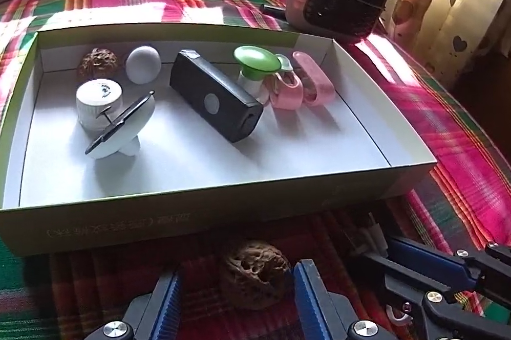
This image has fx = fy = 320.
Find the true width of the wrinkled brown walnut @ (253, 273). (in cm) 2.6
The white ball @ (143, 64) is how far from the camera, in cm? 18.7
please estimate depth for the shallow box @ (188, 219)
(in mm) 130
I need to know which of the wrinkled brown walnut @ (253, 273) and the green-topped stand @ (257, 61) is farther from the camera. green-topped stand
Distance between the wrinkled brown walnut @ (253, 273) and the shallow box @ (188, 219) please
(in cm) 3.6
